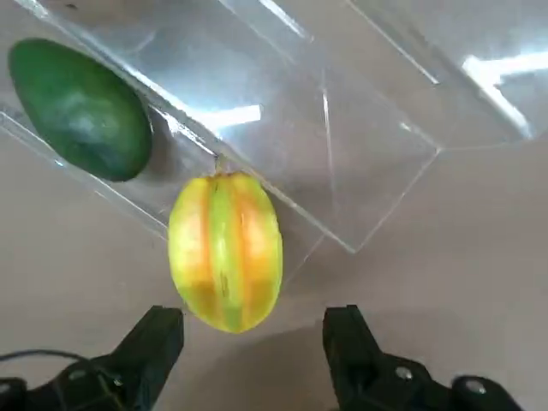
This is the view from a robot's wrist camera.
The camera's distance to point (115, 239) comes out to 272 mm.
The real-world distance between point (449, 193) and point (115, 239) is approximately 289 mm.
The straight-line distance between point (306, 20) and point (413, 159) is 144 mm.
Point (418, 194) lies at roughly 289 mm from the camera.
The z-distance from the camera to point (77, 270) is 273 mm.
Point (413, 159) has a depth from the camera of 283 mm.
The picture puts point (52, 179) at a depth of 260 mm.
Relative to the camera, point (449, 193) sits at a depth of 291 mm.
